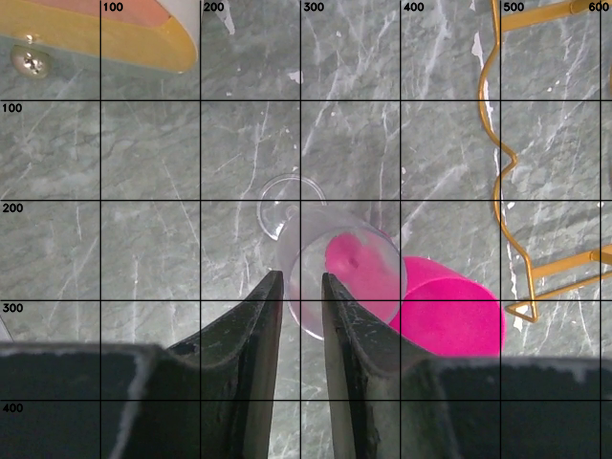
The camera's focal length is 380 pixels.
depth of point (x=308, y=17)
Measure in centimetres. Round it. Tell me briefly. That's 33 centimetres.
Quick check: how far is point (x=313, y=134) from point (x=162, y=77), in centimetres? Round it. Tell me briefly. They're about 14 centimetres apart.
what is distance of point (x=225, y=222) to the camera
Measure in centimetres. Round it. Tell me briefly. The depth is 35 centimetres.
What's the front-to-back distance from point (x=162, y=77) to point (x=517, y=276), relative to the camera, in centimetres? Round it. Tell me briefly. Looks like 10 centimetres.
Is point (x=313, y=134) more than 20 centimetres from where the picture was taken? Yep
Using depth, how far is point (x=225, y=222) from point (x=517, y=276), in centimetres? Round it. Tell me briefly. About 32 centimetres, straight-line.
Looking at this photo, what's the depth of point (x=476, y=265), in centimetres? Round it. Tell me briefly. Around 40 centimetres.
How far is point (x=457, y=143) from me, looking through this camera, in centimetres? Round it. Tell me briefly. It's 37 centimetres away.
